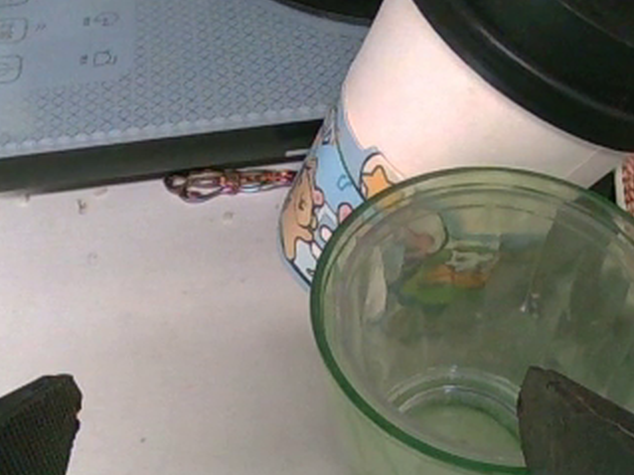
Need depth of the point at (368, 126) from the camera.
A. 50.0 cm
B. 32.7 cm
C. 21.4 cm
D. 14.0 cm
C
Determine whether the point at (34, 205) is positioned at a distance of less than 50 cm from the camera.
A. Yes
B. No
A
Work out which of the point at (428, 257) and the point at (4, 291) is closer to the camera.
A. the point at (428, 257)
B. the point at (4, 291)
A
